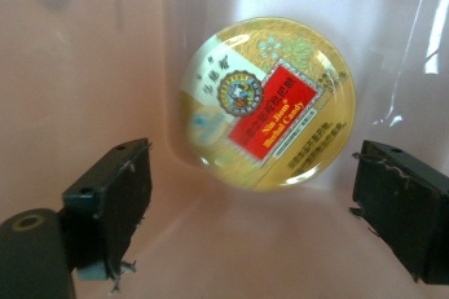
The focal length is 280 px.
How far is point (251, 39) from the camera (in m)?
0.116
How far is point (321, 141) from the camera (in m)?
0.127
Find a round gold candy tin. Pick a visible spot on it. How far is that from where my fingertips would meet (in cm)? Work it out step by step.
Where the fingertips would meet: pixel (246, 165), depth ≈ 11.2 cm
Round gold candy tin: pixel (268, 89), depth ≈ 12.2 cm
Forward = object depth − fingertip depth = 12.2 − 11.2 = 1.0 cm
Right of the fingertips ≈ 1.0 cm
Down from the fingertips ≈ -3.2 cm
Straight-line distance = √(forward² + right² + down²) = √(1.0² + 1.0² + (-3.2)²) = 3.5 cm
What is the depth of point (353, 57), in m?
0.121
